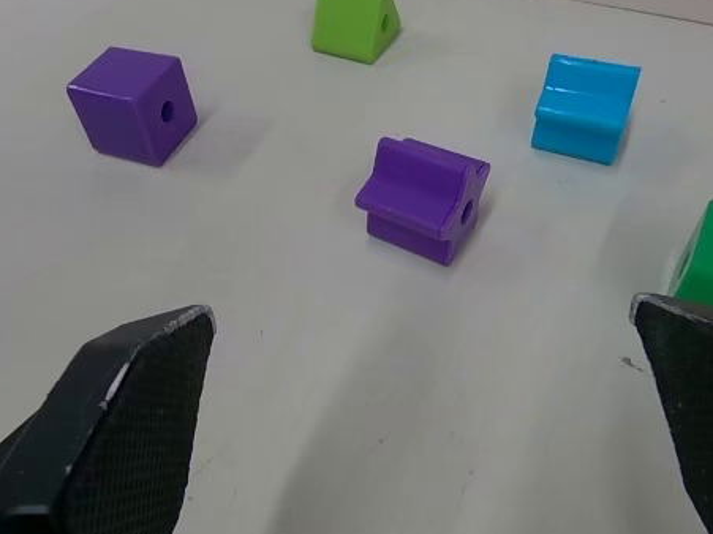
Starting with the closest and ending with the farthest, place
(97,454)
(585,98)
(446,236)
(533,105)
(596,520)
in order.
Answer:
(97,454), (596,520), (446,236), (585,98), (533,105)

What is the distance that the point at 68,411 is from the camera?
0.07 metres

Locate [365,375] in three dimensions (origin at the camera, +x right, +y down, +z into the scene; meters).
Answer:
(0.003, 0.028, 0.163)

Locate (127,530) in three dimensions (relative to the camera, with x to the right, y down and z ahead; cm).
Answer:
(-2.5, 2.9, 6.8)

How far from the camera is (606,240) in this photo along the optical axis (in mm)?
193

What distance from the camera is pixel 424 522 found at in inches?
5.43

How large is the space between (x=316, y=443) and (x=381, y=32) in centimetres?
17.9

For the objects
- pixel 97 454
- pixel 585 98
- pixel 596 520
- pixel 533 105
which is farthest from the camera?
pixel 533 105

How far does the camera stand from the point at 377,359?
166 mm

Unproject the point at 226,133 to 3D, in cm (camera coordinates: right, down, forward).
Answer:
(-4.8, -5.0, 23.3)

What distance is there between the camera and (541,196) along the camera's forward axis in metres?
0.21

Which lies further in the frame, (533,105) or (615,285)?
(533,105)

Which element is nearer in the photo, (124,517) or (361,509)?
(124,517)

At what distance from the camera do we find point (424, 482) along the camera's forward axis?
0.14 meters

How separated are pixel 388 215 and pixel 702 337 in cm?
10.5

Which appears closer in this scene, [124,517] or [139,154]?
[124,517]

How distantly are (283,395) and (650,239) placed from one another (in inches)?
4.86

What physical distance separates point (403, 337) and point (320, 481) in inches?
1.83

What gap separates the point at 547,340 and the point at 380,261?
5.5 cm

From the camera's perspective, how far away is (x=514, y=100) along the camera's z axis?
0.796 feet

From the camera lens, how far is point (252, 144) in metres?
0.23

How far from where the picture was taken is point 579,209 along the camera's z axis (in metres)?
0.20

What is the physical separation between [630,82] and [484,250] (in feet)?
0.24
